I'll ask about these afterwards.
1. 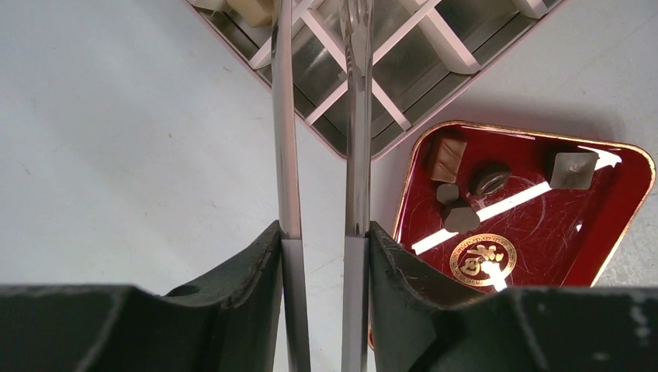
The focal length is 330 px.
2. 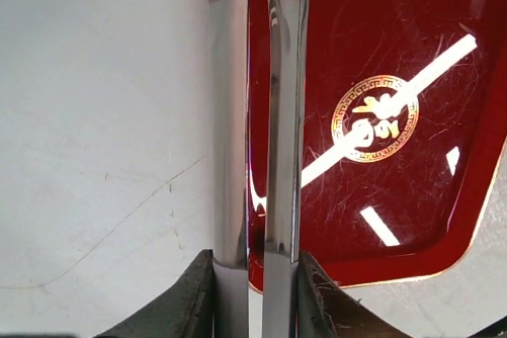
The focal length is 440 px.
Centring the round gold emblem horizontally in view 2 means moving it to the left.
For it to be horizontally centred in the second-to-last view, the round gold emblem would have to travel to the left.
